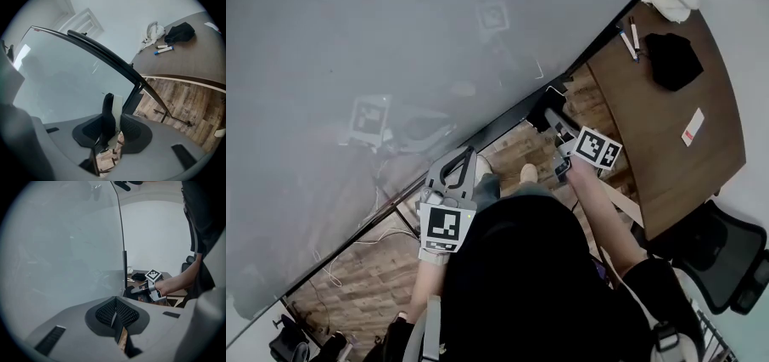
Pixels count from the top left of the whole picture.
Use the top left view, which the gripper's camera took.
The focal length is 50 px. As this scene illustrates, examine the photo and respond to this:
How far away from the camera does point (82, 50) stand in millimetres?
129

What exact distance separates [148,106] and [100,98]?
103.3cm

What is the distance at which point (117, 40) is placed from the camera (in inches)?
36.40

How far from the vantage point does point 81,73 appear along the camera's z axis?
0.453ft

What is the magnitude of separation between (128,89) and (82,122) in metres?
0.161

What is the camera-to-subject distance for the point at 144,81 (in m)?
0.183

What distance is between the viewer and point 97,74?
0.150 meters

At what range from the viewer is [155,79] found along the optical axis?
1018 millimetres

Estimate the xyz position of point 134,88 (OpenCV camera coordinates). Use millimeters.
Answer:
(77, -1, 186)

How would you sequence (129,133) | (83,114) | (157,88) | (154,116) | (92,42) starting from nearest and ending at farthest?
(129,133), (92,42), (83,114), (154,116), (157,88)

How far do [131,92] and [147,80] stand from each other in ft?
4.438

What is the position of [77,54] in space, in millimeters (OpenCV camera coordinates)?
(-110, -105, 127)

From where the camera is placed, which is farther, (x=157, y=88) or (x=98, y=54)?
(x=157, y=88)

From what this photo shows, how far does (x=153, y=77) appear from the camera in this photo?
0.271 meters

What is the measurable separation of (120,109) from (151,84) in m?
1.317

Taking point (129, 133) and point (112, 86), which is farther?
point (112, 86)

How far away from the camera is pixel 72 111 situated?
5.46 inches
